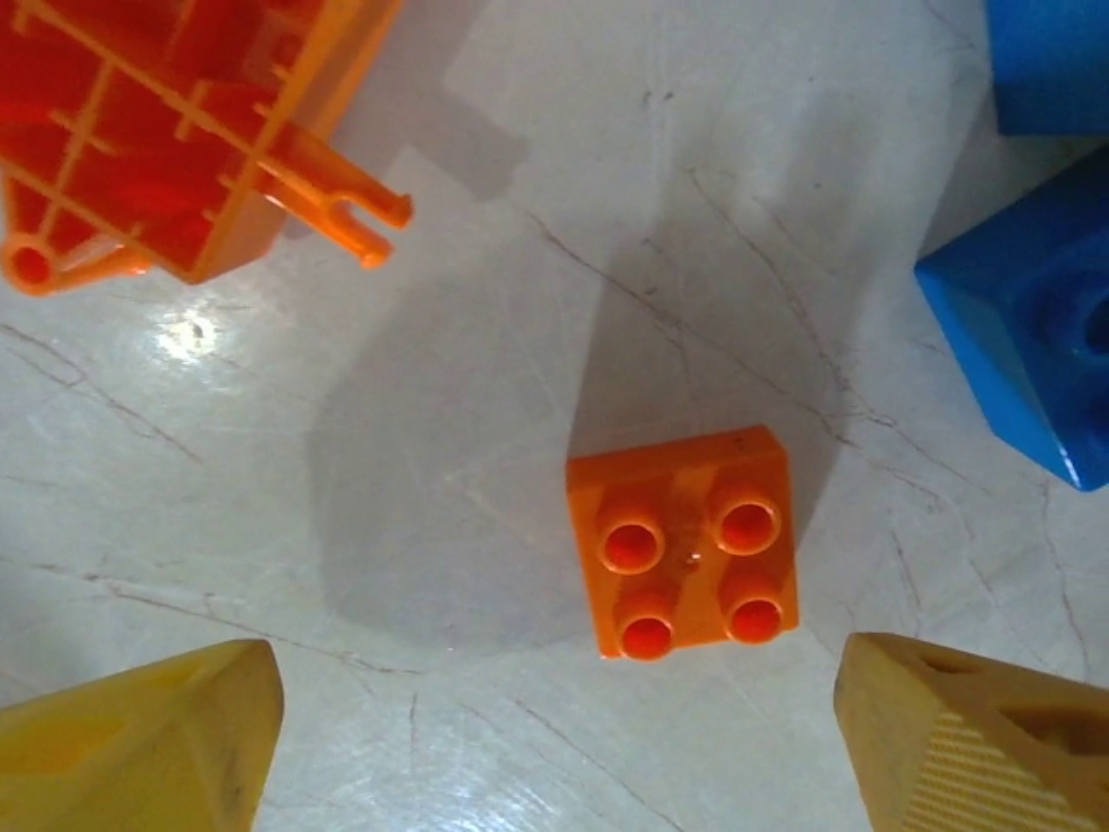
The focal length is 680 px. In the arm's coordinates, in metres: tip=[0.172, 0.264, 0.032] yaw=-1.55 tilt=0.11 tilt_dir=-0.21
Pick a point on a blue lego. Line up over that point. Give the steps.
Blue lego: at (1014, 290)
Going straight down, the gripper lands at: (552, 583)
Error right in the picture ~ 0.052 m
Error up in the picture ~ 0.051 m
Picture right, in the arm's axes = (cos(yaw), sin(yaw)) = (cos(-1.55), sin(-1.55)) = (0.021, -1.000)
Picture up, in the arm's axes = (-sin(yaw), cos(yaw)) = (1.000, 0.021)
Move = error right * picture right + error up * picture up = 0.052 * (0.021, -1.000) + 0.051 * (1.000, 0.021) = (0.052, -0.051) m
New position = tip + move = (0.172, 0.264) + (0.052, -0.051) = (0.224, 0.213) m
Distance to move = sqrt(0.052**2 + (-0.051)**2) = 0.073 m
Lined up already (within 0.02 m)? 0.073 >= 0.02, so no
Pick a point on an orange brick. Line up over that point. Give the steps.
Orange brick: at (683, 524)
Going straight down, the gripper lands at: (552, 583)
Error right in the picture ~ 0.018 m
Error up in the picture ~ 0.017 m
Picture right, in the arm's axes = (cos(yaw), sin(yaw)) = (cos(-1.55), sin(-1.55)) = (0.021, -1.000)
Picture up, in the arm's axes = (-sin(yaw), cos(yaw)) = (1.000, 0.021)
Move = error right * picture right + error up * picture up = 0.018 * (0.021, -1.000) + 0.017 * (1.000, 0.021) = (0.017, -0.018) m
New position = tip + move = (0.172, 0.264) + (0.017, -0.018) = (0.189, 0.246) m
Distance to move = sqrt(0.017**2 + (-0.018)**2) = 0.025 m
Lined up already (within 0.02 m)? 0.025 >= 0.02, so no
